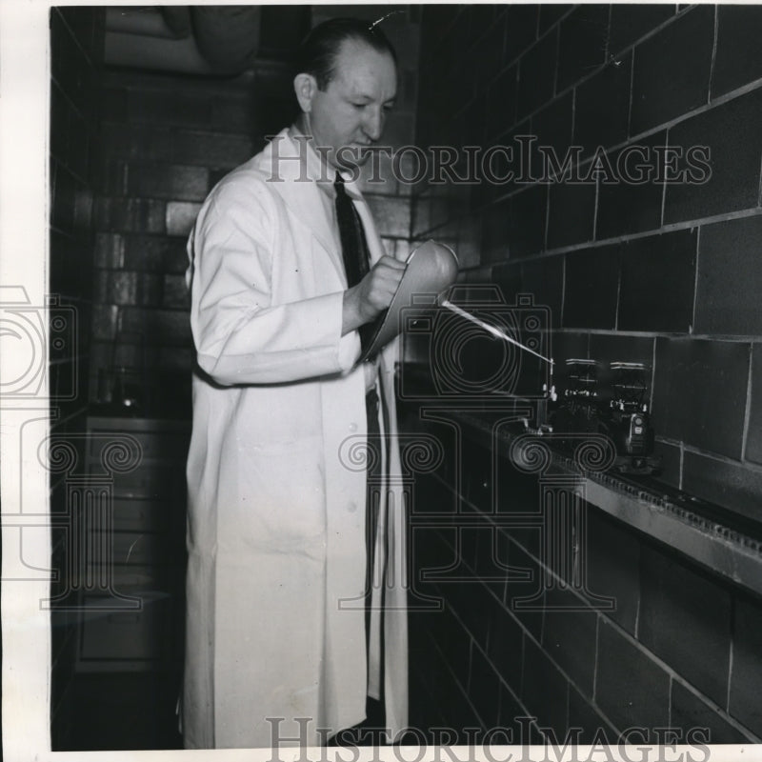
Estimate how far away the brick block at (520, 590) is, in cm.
235.7
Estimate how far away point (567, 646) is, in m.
2.023
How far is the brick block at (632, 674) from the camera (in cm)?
169.9
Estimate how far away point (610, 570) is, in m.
1.798
